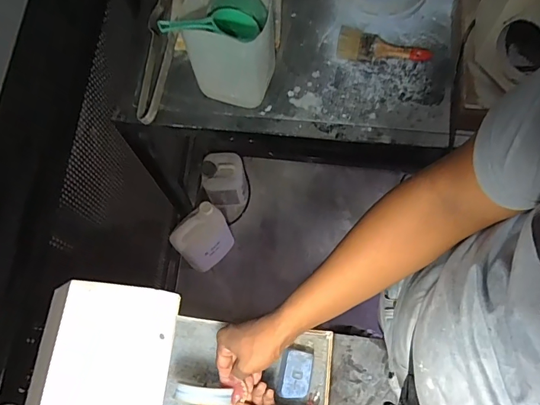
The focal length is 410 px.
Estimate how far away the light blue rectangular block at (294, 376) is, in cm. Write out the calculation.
Opposite edges: (298, 347), (290, 399)
Real size parallel to the image plane ≈ 8.9 cm
Size in the image = √((298 - 290)² + (399 - 347)²) = 53 px
Distance = focal length · real size / size in the image = 410 · 8.9 / 53 = 68.8 cm
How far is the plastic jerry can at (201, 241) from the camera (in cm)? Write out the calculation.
Opposite edges: (181, 256), (224, 215)
Real size parallel to the image plane ≈ 20.0 cm
Size in the image = √((224 - 181)² + (256 - 215)²) = 59 px
Distance = focal length · real size / size in the image = 410 · 20.0 / 59 = 139.0 cm
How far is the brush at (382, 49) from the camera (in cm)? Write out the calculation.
Opposite edges: (339, 32), (431, 59)
Real size parallel to the image plane ≈ 20.8 cm
Size in the image = √((431 - 339)² + (59 - 32)²) = 96 px
Distance = focal length · real size / size in the image = 410 · 20.8 / 96 = 88.8 cm
